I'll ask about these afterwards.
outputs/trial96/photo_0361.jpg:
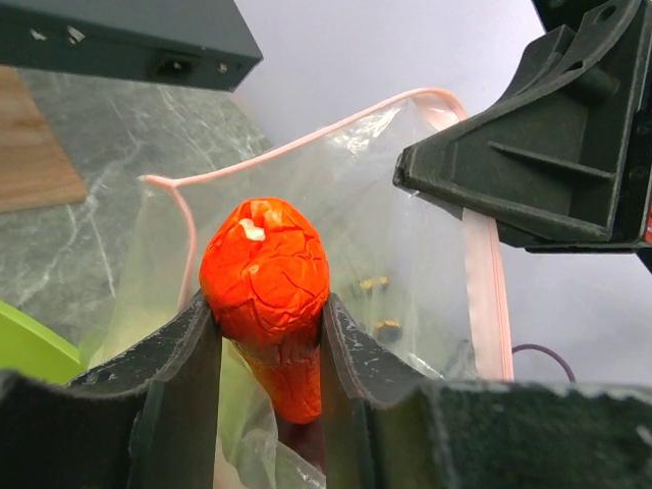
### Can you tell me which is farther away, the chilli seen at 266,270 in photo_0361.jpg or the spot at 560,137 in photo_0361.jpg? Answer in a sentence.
Measured from the camera, the farther of the chilli seen at 266,270 in photo_0361.jpg and the spot at 560,137 in photo_0361.jpg is the spot at 560,137 in photo_0361.jpg.

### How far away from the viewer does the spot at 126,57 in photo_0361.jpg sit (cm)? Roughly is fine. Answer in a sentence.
From where the picture was taken, the spot at 126,57 in photo_0361.jpg is about 26 centimeters away.

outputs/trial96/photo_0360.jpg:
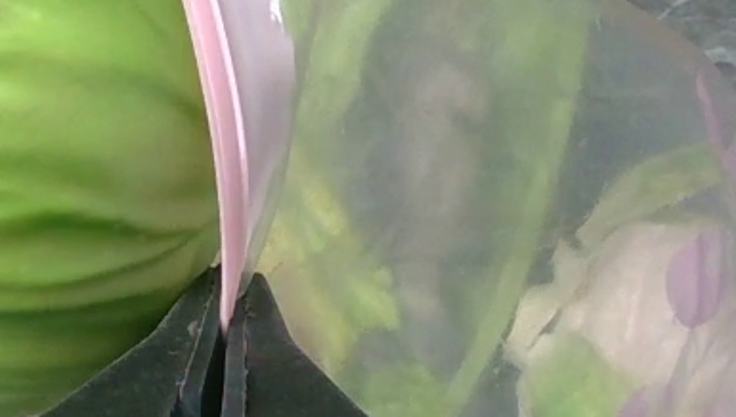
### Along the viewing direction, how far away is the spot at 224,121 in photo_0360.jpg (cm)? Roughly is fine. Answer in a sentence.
The distance between the lens and the spot at 224,121 in photo_0360.jpg is 11 centimeters.

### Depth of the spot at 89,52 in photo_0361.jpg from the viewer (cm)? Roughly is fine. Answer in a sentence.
The camera depth at the spot at 89,52 in photo_0361.jpg is 24 centimeters.

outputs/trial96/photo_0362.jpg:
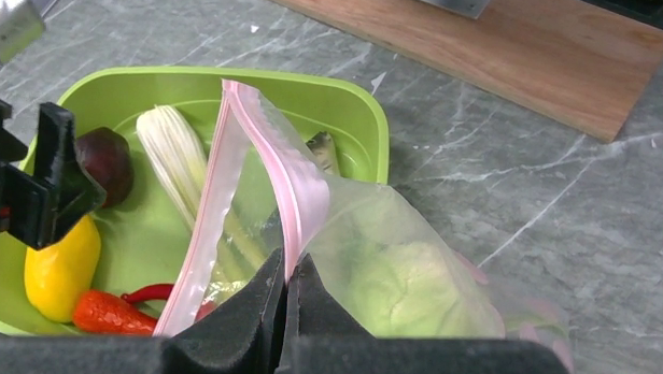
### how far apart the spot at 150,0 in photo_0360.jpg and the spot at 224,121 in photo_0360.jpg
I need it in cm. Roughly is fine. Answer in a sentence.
In the real scene, the spot at 150,0 in photo_0360.jpg and the spot at 224,121 in photo_0360.jpg are separated by 2 centimeters, point to point.

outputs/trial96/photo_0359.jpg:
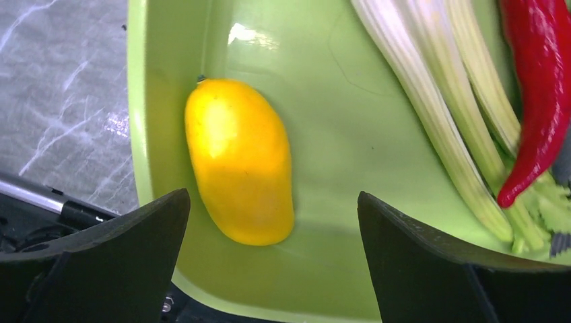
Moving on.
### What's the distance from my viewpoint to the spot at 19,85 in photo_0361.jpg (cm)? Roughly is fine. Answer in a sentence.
Along the camera's viewing axis, the spot at 19,85 in photo_0361.jpg is 51 centimeters out.

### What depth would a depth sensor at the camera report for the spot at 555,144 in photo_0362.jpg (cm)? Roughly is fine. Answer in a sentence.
Measured from the camera, the spot at 555,144 in photo_0362.jpg is 44 centimeters away.

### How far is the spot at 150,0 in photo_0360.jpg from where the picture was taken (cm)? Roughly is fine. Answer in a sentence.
The distance from the camera to the spot at 150,0 in photo_0360.jpg is 11 centimeters.

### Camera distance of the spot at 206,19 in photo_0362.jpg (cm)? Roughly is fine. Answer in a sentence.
The range from the camera to the spot at 206,19 in photo_0362.jpg is 60 centimeters.

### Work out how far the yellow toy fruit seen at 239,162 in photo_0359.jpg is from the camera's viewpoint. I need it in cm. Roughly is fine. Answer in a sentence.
The estimated depth of the yellow toy fruit seen at 239,162 in photo_0359.jpg from the camera is 17 centimeters.

